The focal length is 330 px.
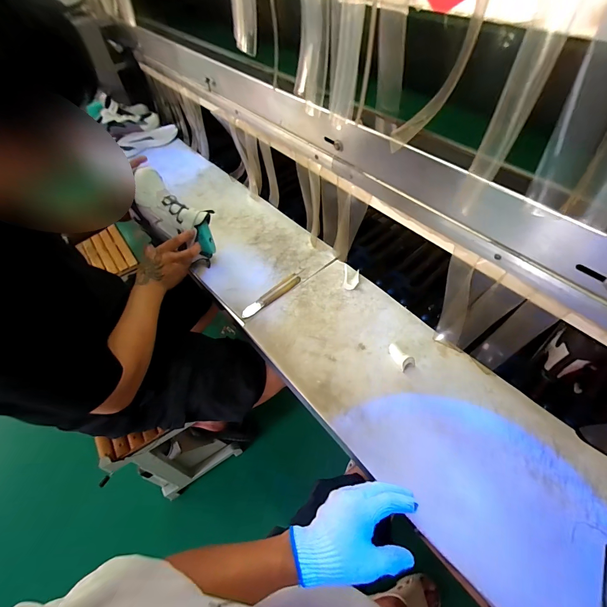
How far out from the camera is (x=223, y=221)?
0.960 meters

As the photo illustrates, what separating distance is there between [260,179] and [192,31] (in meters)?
0.671

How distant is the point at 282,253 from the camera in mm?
868

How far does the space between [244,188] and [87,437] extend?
80.5 centimetres

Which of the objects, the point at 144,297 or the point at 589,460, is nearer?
the point at 589,460

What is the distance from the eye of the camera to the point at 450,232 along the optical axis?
1.756 feet

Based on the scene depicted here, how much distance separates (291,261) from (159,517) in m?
1.008

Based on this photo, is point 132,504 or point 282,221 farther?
point 132,504

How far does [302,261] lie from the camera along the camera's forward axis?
84.0cm

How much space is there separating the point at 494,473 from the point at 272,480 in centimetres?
93.2

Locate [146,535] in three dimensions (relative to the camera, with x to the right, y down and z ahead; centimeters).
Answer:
(-53.5, 79.2, 111.3)

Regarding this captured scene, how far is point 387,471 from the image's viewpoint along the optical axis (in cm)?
52.9

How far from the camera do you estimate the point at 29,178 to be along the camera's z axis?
659 millimetres

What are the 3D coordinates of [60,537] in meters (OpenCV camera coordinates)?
(-0.676, 0.652, 0.906)

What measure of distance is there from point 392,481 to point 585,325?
1.179ft

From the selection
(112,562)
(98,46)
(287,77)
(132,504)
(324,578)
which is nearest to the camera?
(112,562)

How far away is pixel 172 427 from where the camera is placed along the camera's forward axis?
2.659ft

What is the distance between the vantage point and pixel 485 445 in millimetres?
546

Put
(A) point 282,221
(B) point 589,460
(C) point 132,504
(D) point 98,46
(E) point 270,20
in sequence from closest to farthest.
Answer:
1. (B) point 589,460
2. (E) point 270,20
3. (A) point 282,221
4. (C) point 132,504
5. (D) point 98,46

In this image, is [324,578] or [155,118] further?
[155,118]

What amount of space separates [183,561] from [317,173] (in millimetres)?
703

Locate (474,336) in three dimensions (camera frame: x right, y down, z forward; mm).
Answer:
(325, 62, 619)

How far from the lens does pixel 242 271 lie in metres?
0.808
